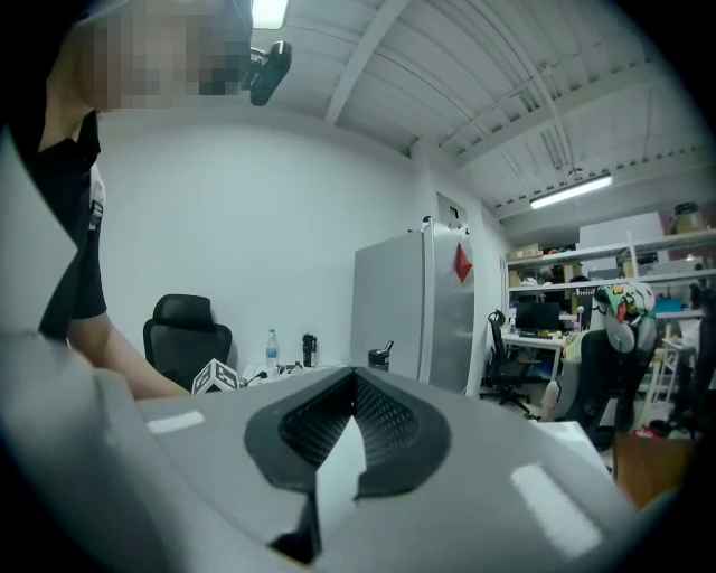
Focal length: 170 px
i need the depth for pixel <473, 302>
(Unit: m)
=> That's 0.859 m.
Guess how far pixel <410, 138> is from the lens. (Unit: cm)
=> Roughly 144.1 cm.
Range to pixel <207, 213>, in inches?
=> Maybe 30.7 in.
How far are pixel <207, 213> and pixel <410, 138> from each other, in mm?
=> Around 1991 mm, point to point.
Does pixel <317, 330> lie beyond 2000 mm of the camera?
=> no
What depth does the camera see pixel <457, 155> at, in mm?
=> It's roughly 1547 mm from the lens.
